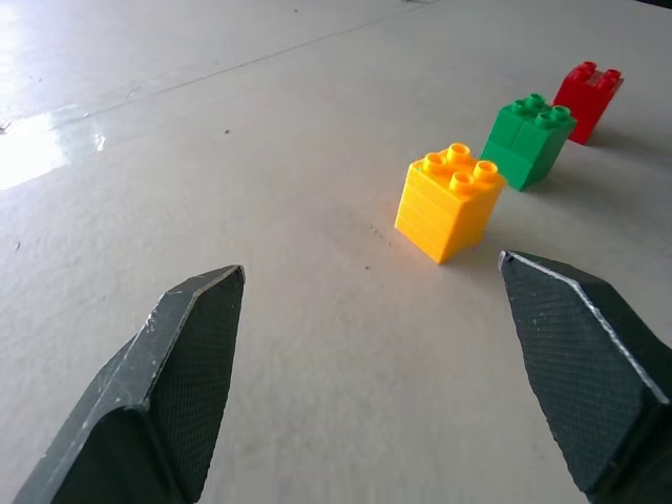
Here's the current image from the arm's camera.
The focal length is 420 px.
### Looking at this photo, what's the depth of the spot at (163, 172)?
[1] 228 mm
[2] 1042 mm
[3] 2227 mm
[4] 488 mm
[1] 228 mm

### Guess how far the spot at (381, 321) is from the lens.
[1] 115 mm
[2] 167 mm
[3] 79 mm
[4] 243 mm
[2] 167 mm

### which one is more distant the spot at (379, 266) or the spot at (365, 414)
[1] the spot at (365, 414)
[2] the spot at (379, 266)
[2] the spot at (379, 266)

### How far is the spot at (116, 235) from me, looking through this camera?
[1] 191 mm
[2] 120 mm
[1] 191 mm

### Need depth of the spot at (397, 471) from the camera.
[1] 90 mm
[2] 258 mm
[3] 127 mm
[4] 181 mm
[3] 127 mm

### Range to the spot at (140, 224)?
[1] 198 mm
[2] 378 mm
[1] 198 mm

